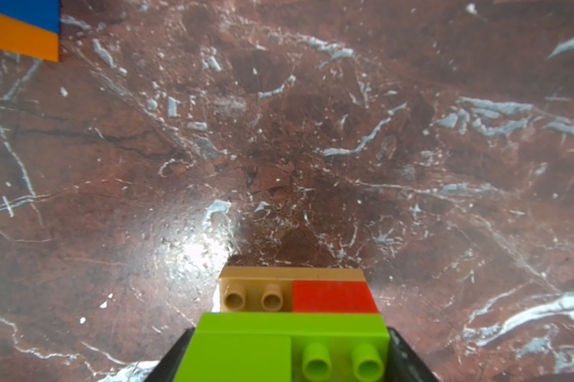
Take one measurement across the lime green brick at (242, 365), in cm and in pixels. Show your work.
Physical span ≈ 3.2 cm
Edges: (180, 364), (291, 366)
Span in pixels = √((291 - 180)² + (366 - 364)²) = 111 px
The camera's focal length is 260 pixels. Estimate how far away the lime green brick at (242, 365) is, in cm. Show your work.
Distance from the camera = focal length × physical span / span in pixels = 260 × 3.2 / 111 = 7.5 cm
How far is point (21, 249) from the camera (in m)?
0.124
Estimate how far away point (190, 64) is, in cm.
10.2
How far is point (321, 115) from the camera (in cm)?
10.6
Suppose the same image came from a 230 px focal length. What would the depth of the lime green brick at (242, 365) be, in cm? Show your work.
Distance from the camera = focal length × physical span / span in pixels = 230 × 3.2 / 111 = 6.6 cm
